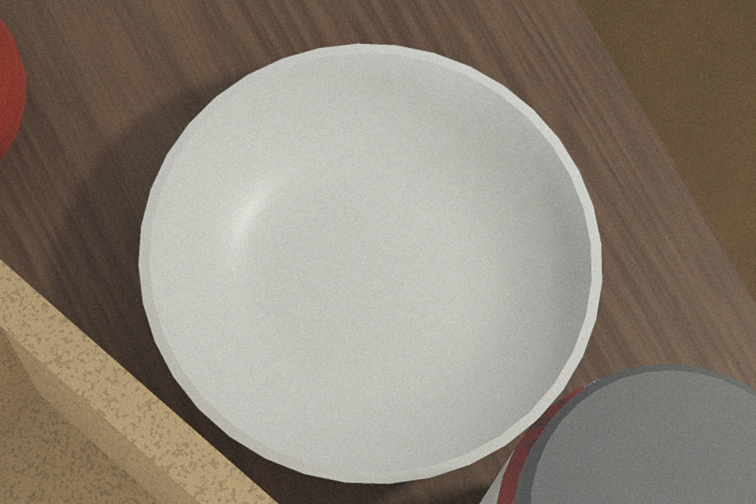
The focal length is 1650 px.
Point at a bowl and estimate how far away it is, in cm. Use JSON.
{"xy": [370, 264], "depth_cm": 50.0}
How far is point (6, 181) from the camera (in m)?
0.506
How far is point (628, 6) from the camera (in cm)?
122.4
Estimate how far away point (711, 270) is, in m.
0.510
